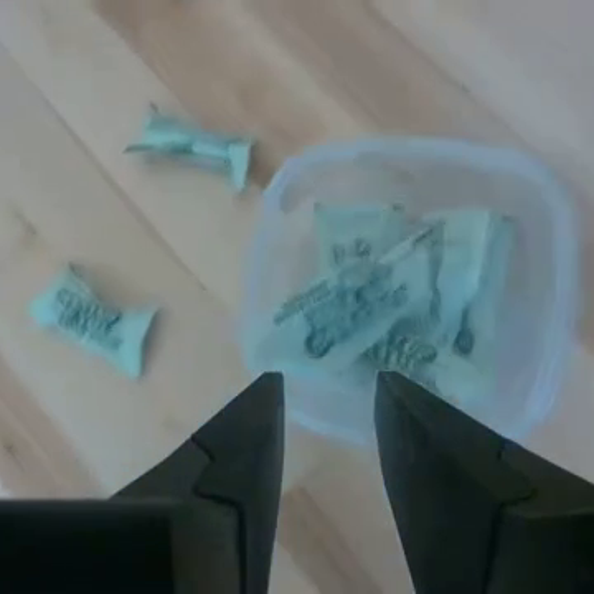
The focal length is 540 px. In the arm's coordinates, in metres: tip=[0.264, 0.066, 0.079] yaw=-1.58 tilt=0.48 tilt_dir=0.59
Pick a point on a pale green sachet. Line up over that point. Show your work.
Pale green sachet: at (103, 329)
Where the gripper would land: (363, 369)
Gap right in the picture ≈ -0.114 m
Gap up in the picture ≈ 0.010 m
Picture right, in the arm's axes = (cos(yaw), sin(yaw)) = (cos(-1.58), sin(-1.58)) = (-0.009, -1.000)
Picture up, in the arm's axes = (-sin(yaw), cos(yaw)) = (1.000, -0.009)
Move = gap right × picture right + gap up × picture up = -0.114 × (-0.009, -1.000) + 0.010 × (1.000, -0.009) = (0.011, 0.114) m
Target = tip + move = (0.264, 0.066) + (0.011, 0.114) = (0.275, 0.180) m
Distance to move = √(0.011² + 0.114²) = 0.115 m
Lined up before the move (within 0.02 m)? 0.115 ≥ 0.02, so no
